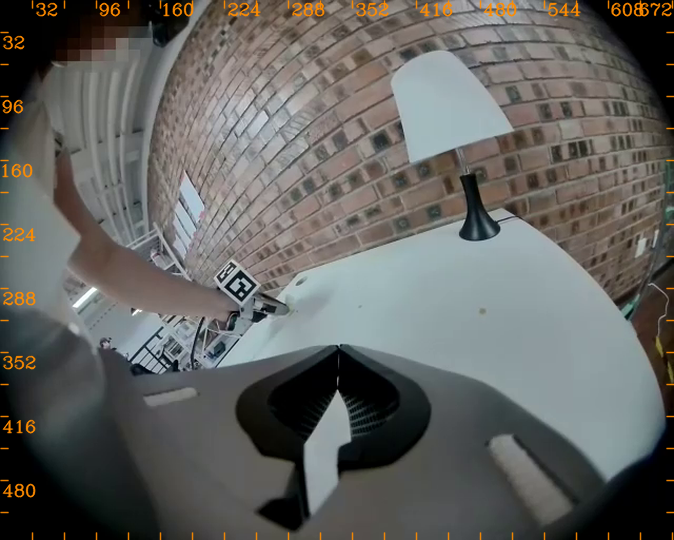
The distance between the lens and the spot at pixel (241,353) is 379 millimeters.
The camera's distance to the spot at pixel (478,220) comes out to 270 millimeters.
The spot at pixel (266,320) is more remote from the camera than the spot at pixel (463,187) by 217 millimeters.
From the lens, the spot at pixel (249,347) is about 389 millimeters away.
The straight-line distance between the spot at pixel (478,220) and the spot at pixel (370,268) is 287 millimeters.
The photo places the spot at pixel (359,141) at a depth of 370 millimeters.
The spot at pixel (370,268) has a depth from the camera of 430 millimeters.
